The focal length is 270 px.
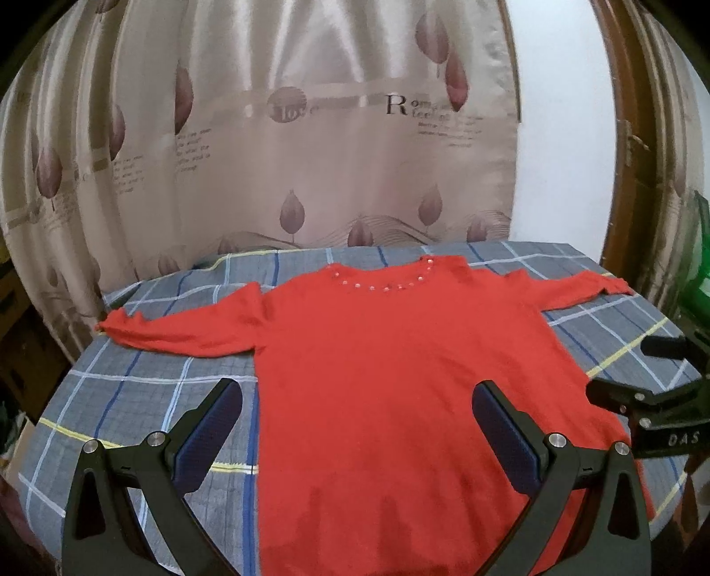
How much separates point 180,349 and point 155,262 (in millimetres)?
350

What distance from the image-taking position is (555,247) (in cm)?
58.9

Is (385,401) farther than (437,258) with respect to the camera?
No

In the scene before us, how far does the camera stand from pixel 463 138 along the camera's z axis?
460 mm

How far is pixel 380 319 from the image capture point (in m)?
0.355

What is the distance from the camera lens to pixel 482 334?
313mm

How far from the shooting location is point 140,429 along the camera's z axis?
0.636 feet

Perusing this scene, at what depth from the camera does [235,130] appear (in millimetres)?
395

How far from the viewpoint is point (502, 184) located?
1.717 ft

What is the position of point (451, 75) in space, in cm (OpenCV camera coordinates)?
(18.4, -43.3, 36.9)

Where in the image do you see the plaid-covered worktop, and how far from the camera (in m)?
(133, 399), 0.226 m

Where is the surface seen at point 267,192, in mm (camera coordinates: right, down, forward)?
(-174, -210, 486)

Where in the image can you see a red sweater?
[400, 377]

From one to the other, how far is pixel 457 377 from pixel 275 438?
0.184 m

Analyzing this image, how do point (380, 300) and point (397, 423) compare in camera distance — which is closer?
point (397, 423)

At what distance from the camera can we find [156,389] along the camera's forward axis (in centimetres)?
24.6

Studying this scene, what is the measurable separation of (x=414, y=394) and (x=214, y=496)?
20.3 centimetres

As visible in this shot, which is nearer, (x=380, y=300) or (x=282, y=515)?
(x=282, y=515)

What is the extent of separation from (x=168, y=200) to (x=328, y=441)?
53.0 centimetres
